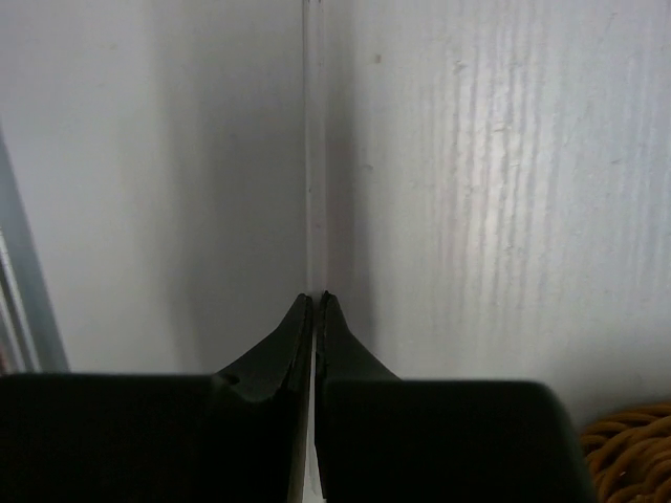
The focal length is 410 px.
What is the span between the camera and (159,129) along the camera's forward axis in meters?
0.140

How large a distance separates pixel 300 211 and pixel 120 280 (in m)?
0.078

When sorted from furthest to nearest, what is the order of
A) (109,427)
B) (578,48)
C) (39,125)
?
(39,125), (578,48), (109,427)

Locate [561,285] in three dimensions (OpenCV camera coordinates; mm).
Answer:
(77, 9, 139)

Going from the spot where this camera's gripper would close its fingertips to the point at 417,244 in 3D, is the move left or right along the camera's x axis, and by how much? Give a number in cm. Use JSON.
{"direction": "right", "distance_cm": 3.4}

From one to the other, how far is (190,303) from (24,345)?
83 millimetres

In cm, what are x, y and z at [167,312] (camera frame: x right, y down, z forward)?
(-6.6, 2.2, 16.1)

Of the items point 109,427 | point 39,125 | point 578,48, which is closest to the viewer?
point 109,427

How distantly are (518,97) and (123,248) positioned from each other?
5.77 inches

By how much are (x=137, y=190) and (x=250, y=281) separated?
0.052 metres

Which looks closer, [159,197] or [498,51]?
[498,51]

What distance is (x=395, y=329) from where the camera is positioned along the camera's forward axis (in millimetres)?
151

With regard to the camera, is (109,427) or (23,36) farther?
(23,36)

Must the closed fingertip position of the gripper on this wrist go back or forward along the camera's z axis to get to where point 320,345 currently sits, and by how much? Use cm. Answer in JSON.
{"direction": "back", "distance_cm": 5.3}

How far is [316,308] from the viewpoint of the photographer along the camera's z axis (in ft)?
0.431

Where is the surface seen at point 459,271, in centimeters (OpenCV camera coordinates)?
(4.3, 0.5, 14.2)

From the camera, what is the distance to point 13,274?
16.6 centimetres

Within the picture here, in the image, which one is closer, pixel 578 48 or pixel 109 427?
pixel 109 427

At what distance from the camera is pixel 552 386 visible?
5.90 inches

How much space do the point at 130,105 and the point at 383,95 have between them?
85 mm

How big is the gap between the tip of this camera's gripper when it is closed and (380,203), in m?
0.042

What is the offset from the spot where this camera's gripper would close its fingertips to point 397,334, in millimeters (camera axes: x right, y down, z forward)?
(29, 12, 2)

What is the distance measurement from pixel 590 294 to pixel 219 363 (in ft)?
0.456

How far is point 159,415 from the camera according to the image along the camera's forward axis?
0.032m

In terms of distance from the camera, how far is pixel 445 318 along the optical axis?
0.483ft

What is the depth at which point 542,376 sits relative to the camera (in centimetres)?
14.9

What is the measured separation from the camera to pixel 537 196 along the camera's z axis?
13.1 centimetres
